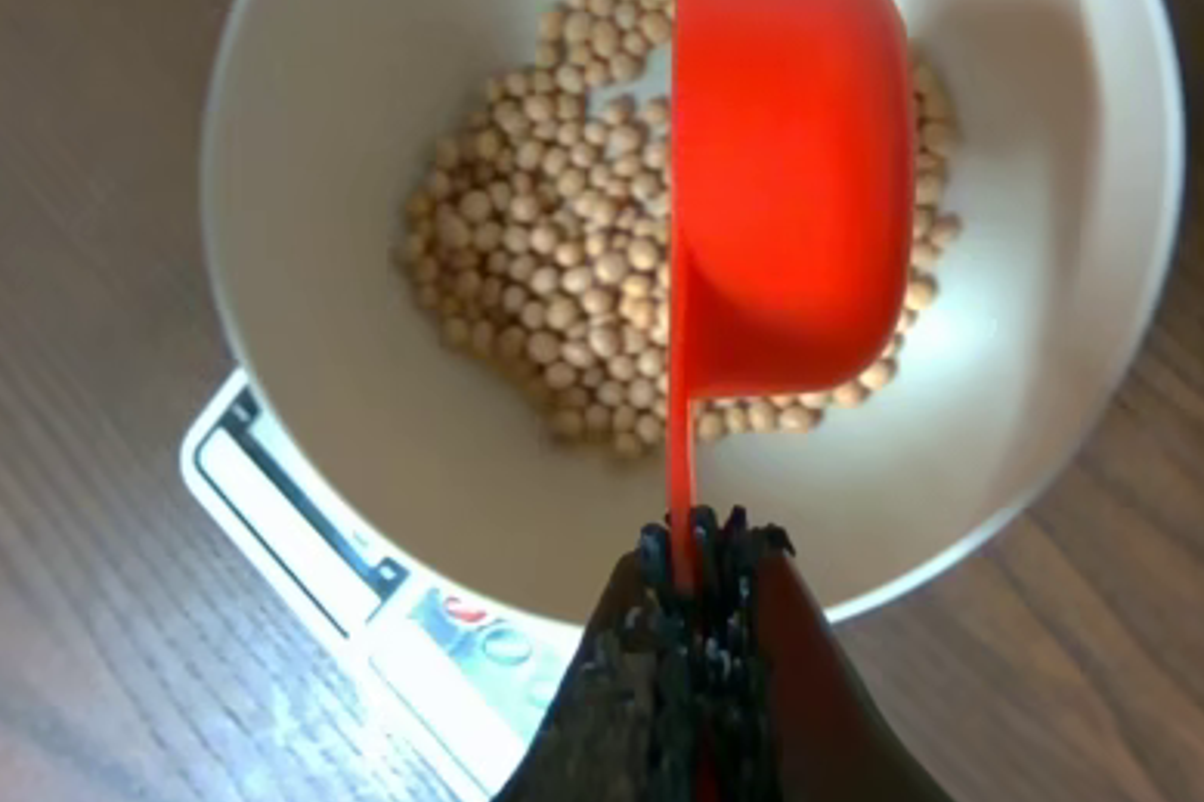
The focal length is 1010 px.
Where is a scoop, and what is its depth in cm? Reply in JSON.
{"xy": [790, 60], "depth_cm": 11.4}
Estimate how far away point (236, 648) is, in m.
0.279
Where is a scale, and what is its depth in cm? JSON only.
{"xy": [453, 664], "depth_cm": 25.2}
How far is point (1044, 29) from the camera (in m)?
0.185
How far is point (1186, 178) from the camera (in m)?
0.252
